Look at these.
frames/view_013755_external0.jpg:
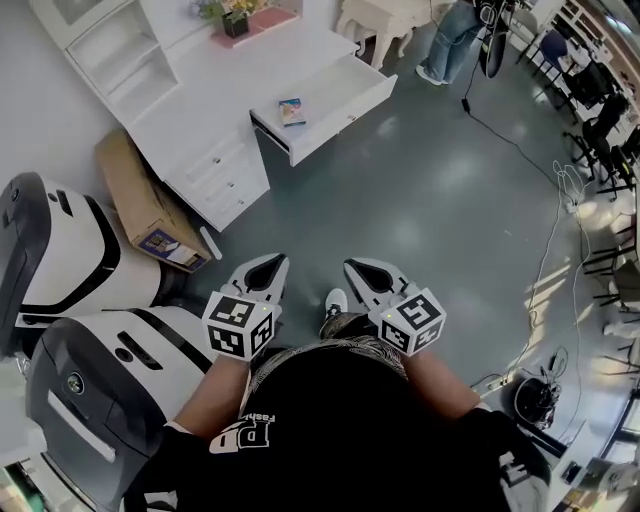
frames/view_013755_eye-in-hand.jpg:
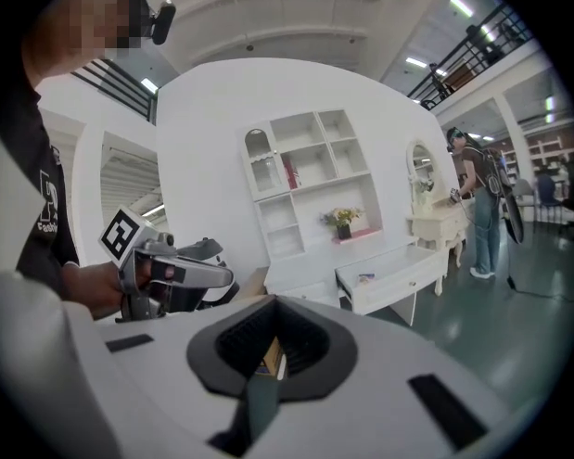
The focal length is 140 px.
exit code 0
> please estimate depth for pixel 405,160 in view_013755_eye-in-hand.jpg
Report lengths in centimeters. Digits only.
126
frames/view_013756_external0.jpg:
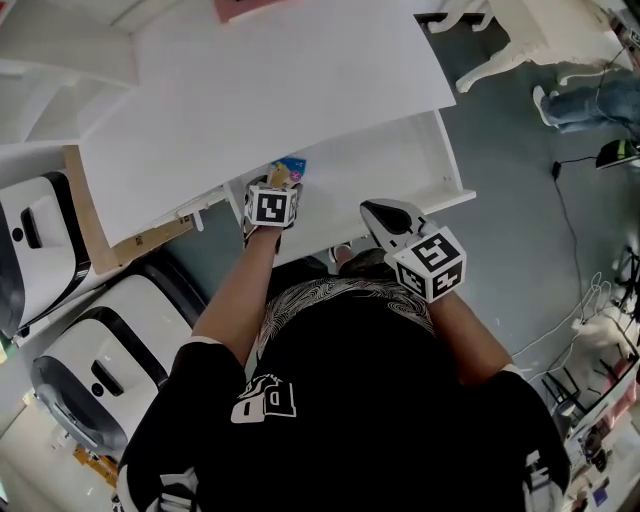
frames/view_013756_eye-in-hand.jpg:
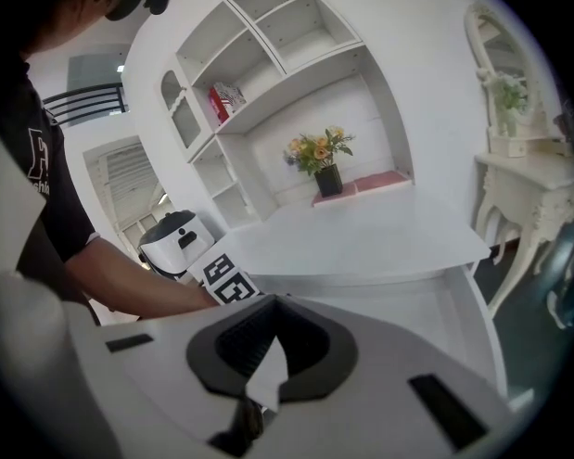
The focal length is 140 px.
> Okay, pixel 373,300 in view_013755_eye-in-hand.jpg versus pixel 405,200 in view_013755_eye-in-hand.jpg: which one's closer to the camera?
pixel 373,300 in view_013755_eye-in-hand.jpg
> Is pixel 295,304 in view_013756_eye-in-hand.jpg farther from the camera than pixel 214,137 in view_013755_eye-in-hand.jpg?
no
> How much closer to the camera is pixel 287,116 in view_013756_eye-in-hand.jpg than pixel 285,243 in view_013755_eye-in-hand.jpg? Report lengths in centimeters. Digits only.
71
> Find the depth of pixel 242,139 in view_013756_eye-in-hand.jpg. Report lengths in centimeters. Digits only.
70
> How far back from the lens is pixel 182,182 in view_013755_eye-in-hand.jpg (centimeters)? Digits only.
129
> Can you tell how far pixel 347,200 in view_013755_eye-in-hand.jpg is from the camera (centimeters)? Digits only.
129
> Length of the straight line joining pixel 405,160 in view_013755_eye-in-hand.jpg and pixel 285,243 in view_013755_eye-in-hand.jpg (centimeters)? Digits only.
168
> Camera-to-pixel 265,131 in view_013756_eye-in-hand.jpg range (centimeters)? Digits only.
69
